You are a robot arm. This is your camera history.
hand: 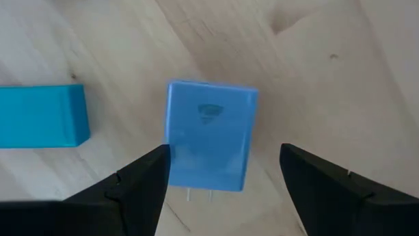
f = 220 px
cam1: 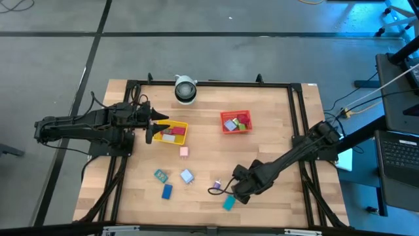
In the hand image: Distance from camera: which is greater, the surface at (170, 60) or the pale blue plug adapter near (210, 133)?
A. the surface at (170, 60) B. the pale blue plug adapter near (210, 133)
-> A. the surface at (170, 60)
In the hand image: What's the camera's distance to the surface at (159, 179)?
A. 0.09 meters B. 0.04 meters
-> A. 0.09 meters
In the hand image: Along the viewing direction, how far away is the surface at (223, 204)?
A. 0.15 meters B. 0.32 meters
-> A. 0.15 meters
